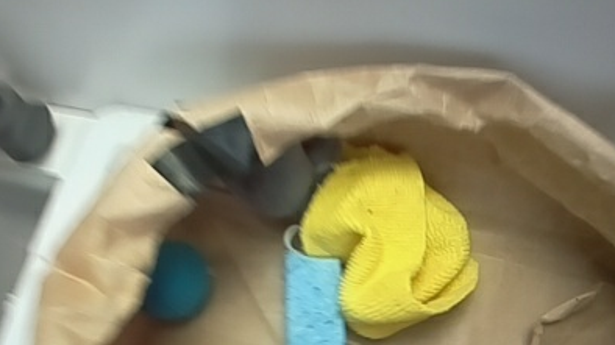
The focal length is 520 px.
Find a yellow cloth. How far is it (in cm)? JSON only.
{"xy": [392, 238], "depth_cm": 23.1}
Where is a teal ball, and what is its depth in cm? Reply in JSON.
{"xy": [178, 280], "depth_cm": 25.5}
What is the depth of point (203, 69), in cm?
27.0
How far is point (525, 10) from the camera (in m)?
0.180
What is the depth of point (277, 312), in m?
0.268
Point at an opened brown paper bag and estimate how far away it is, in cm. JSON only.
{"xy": [572, 160], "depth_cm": 18.3}
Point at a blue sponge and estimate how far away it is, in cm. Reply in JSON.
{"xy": [317, 323], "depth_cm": 23.7}
